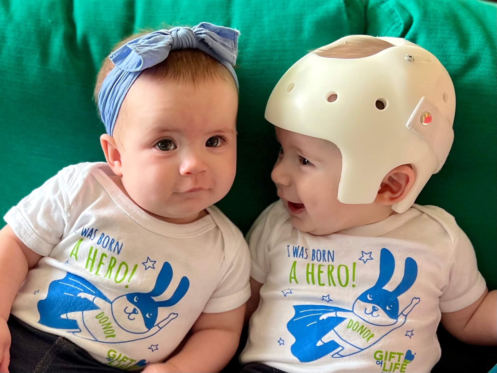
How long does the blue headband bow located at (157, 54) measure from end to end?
about 140 mm
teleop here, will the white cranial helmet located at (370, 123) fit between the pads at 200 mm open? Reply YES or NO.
YES
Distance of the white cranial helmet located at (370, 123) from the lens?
about 636 mm
